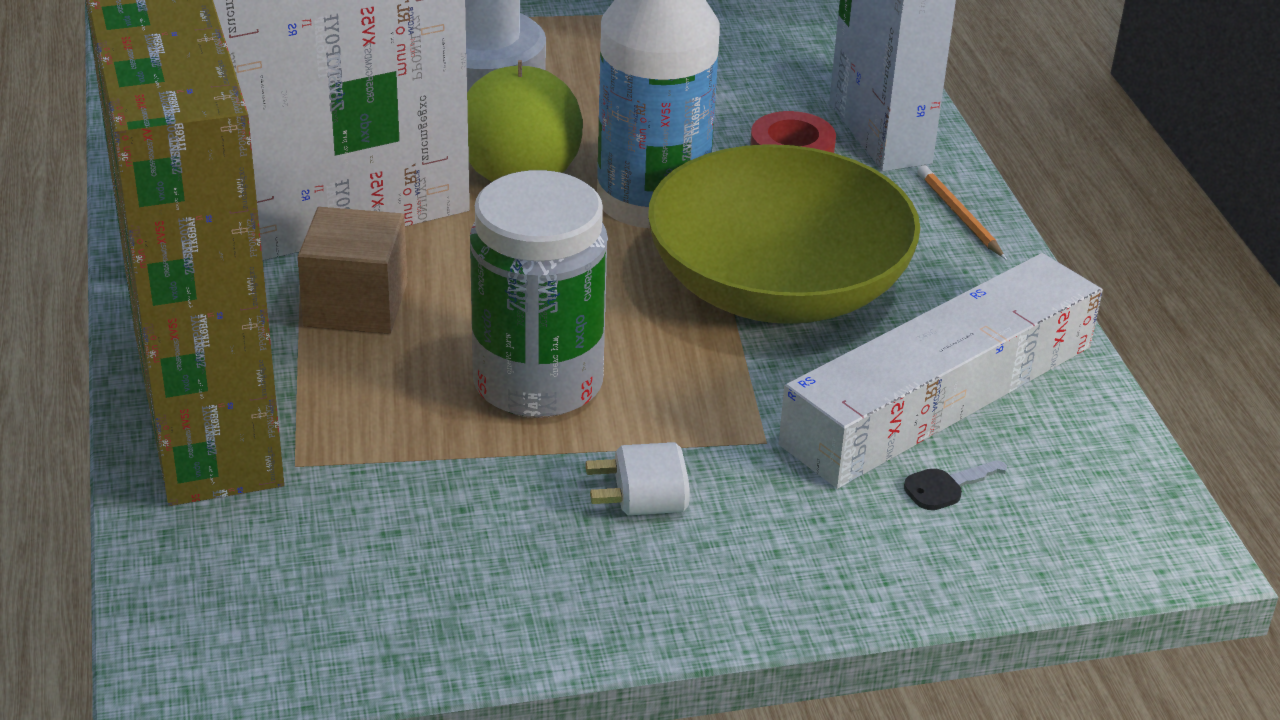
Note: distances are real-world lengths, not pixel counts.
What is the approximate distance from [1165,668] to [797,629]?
1.175m

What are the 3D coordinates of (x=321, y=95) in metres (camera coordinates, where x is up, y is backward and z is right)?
(0.146, -1.128, -0.176)

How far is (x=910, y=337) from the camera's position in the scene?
3.505ft

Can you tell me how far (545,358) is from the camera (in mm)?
1039

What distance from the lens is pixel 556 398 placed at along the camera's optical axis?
3.466 ft

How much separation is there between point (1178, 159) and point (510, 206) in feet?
6.407

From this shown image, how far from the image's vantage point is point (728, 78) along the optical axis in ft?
4.458

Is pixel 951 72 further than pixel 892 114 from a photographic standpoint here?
Yes

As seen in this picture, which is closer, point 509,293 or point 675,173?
point 509,293

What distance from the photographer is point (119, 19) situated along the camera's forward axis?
3.121ft

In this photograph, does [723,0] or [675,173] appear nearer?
[675,173]

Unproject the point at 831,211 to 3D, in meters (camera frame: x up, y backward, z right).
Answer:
(0.088, -1.204, 0.113)

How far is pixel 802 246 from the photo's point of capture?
3.926 ft

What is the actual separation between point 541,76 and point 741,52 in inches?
8.56

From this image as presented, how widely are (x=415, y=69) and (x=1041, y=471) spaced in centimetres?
41.1

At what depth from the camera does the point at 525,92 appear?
1202 millimetres

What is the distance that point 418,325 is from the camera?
1130 mm
